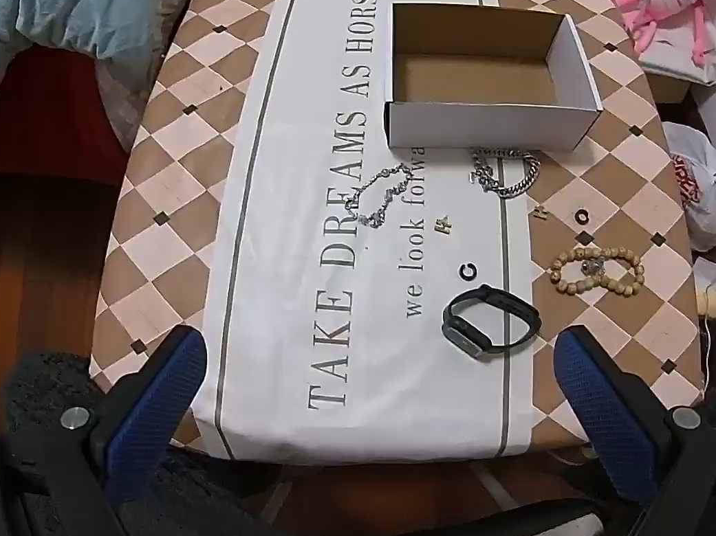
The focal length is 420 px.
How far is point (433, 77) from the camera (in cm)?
41.1
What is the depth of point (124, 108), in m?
0.493
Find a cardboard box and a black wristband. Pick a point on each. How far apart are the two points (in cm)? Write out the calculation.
Cardboard box: pixel (476, 74), depth ≈ 41.2 cm
Black wristband: pixel (461, 332), depth ≈ 30.2 cm
Difference in the image plane ≈ 23.3 cm
Depth difference = 41.2 - 30.2 = 11.0 cm
Total distance = sqrt(difference in the image plane^2 + depth difference^2) = sqrt(23.3^2 + 11.0^2) = 25.8 cm
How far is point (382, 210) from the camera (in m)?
0.358
